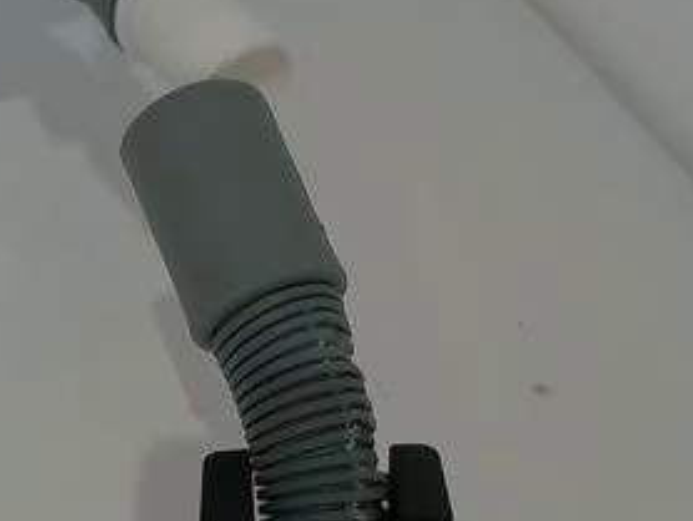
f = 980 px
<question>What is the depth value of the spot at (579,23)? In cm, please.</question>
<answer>44.8 centimetres</answer>
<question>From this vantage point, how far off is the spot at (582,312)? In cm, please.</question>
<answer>32.3 centimetres</answer>
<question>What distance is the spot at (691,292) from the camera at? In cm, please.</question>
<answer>34.8 centimetres</answer>
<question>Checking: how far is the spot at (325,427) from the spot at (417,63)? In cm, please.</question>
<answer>26.5 centimetres</answer>
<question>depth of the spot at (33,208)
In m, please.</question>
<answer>0.288 metres</answer>
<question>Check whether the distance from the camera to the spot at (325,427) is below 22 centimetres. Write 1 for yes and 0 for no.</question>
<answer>1</answer>
